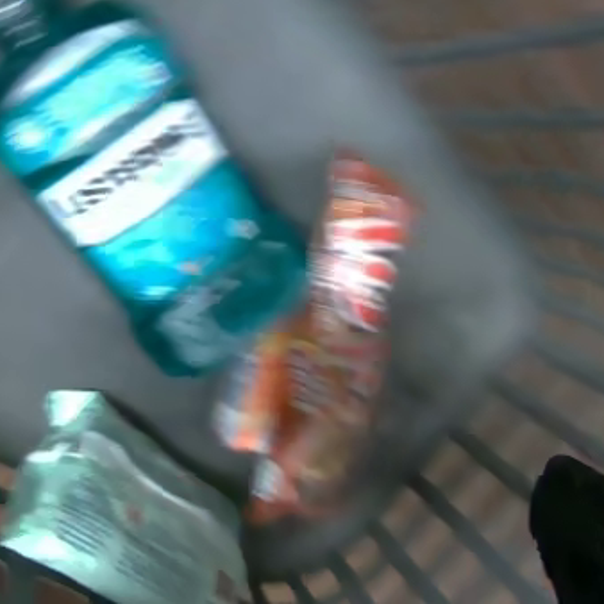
Gripper shoves the pale green packet at (115, 515) sideways, camera view: which way does it go, left or right?
Answer: left
From the camera's view, which way should the red-orange packet at (329, 335) be slid if it is meant to get closer to the blue mouthwash bottle at (131, 193) sideways: right or left?
Answer: left
To keep a tool well away from the red-orange packet at (329, 335), on which side of the pale green packet at (115, 515) should it wait, right or left in the image?
Answer: left
Which way should the gripper drift, left or right, to bump into the blue mouthwash bottle at (131, 193)?
Answer: left
